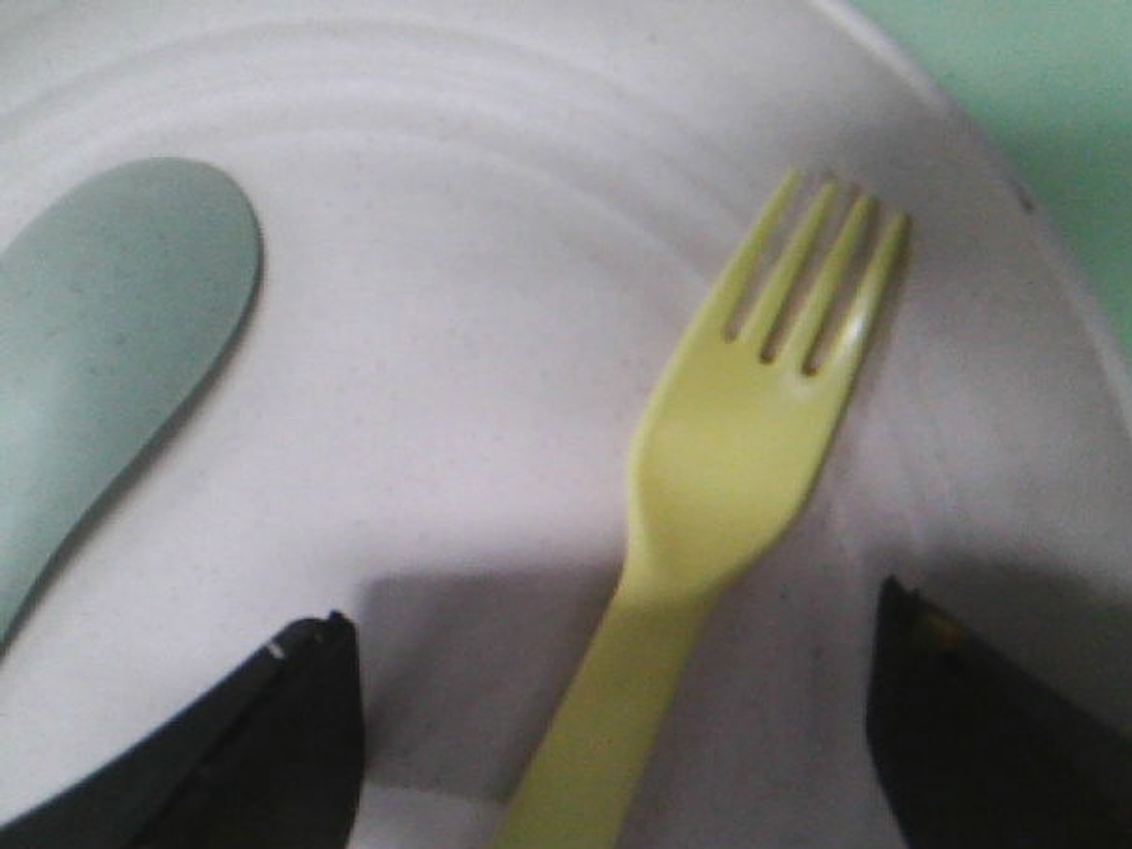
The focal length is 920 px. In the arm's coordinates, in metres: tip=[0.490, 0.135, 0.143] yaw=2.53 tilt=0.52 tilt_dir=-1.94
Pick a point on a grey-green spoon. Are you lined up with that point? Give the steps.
Grey-green spoon: at (131, 279)
Where the gripper would land: (623, 672)
Offset right in the picture ≈ -0.068 m
Offset up in the picture ≈ 0.056 m
Picture right, in the arm's axes = (cos(yaw), sin(yaw)) = (cos(2.53), sin(2.53)) = (-0.819, 0.574)
Picture up, in the arm's axes = (-sin(yaw), cos(yaw)) = (-0.574, -0.819)
Move = offset right × picture right + offset up × picture up = -0.068 × (-0.819, 0.574) + 0.056 × (-0.574, -0.819) = (0.024, -0.085) m
Goal = tip + move = (0.490, 0.135) + (0.024, -0.085) = (0.514, 0.050) m
Distance to move = √(0.024² + (-0.085)²) = 0.088 m
Lined up (within 0.02 m)? 0.088 ≥ 0.02, so no
